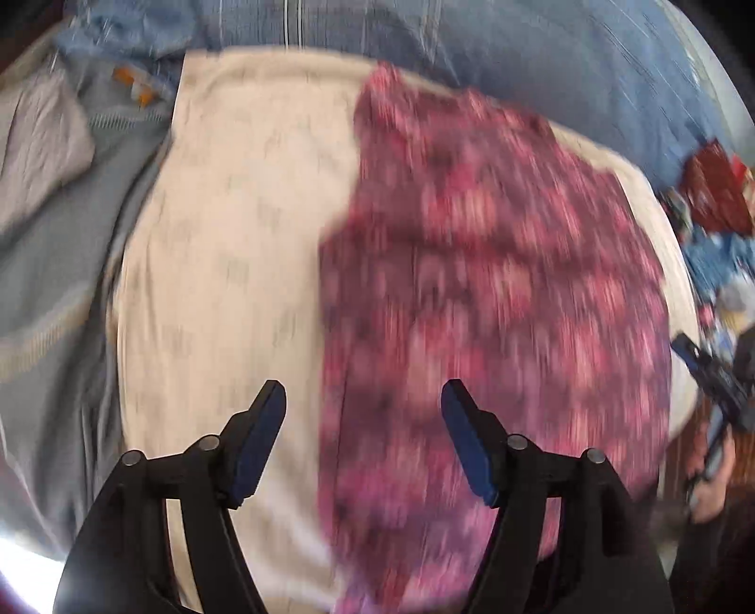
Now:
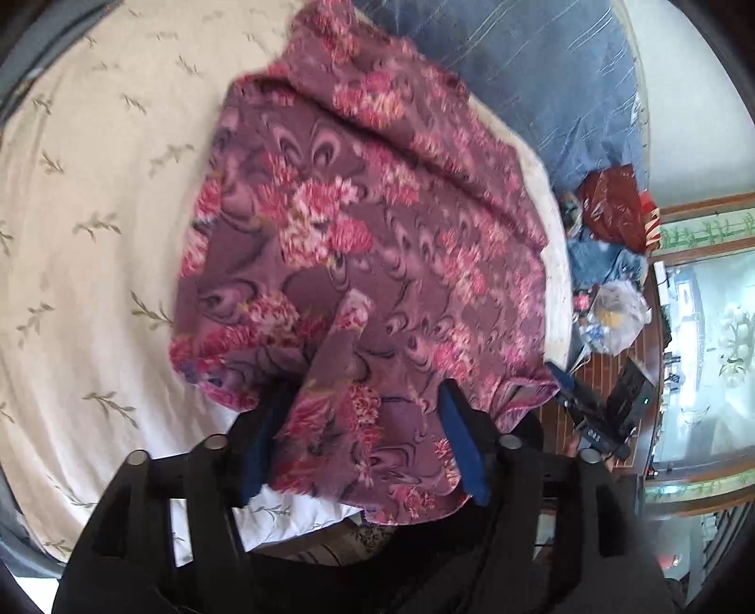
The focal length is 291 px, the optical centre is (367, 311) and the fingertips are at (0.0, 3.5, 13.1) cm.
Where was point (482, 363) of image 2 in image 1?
[606, 437]
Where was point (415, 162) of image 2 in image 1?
[521, 259]
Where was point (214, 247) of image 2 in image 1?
[347, 423]
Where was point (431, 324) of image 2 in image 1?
[551, 427]
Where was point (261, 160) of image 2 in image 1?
[371, 325]
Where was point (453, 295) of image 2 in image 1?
[572, 388]
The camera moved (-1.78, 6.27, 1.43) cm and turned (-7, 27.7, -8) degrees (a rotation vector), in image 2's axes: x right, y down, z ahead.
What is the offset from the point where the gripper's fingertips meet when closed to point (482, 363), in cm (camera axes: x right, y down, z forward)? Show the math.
Same point in image 1: (606, 437)
Lens distortion: too large to triangulate
Depth by eye ≈ 25.6 cm
Right of the camera ≈ 10.8 cm
Down from the camera ≈ 4.9 cm
From the fingertips = (right, down, depth) − fingertips = (10.8, 4.9, 25.6) − (0.0, 3.5, 13.1) = (10.8, 1.4, 12.5) cm
Between the fingers? no
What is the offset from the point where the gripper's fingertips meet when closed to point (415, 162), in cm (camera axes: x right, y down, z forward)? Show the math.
Same point in image 1: (521, 259)
Lens distortion: too large to triangulate
Depth by eye ≈ 21.4 cm
Right of the camera ≈ 3.9 cm
Down from the camera ≈ -12.2 cm
From the fingertips = (right, down, depth) − fingertips = (3.9, -12.2, 21.4) − (0.0, 3.5, 13.1) = (3.9, -15.7, 8.3) cm
Between the fingers? no
